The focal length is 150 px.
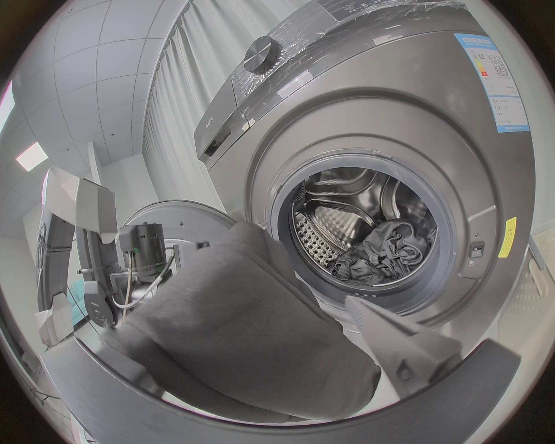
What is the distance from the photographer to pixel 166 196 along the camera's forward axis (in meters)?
2.596

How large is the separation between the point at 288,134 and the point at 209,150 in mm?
220

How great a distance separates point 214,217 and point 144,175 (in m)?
4.395

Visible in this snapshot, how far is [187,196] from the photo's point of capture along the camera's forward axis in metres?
1.835

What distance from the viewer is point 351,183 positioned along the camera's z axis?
0.437 m

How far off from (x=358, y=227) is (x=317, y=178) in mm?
228

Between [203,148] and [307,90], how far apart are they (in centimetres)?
28.1

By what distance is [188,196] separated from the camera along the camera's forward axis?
5.994ft

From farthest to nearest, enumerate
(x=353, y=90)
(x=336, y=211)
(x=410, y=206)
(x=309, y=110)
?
1. (x=336, y=211)
2. (x=410, y=206)
3. (x=309, y=110)
4. (x=353, y=90)

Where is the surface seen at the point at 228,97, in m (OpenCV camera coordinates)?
(-0.089, -0.223, 0.216)

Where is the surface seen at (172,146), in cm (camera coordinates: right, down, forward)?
(-136.4, -96.6, 157.5)

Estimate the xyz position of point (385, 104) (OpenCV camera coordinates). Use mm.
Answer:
(113, -124, 112)

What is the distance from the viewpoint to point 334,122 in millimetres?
159

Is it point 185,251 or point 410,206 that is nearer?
point 185,251

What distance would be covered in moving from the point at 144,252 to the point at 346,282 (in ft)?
1.339

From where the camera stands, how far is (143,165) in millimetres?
2972

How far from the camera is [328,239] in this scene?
0.607 meters

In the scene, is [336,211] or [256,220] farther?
[336,211]

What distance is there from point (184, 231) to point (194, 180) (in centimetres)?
148.6

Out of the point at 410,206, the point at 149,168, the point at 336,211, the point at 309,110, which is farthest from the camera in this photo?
the point at 149,168

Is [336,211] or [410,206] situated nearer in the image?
[410,206]

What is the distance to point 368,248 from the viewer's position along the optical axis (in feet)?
1.215

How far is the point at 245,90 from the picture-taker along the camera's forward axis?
187 mm
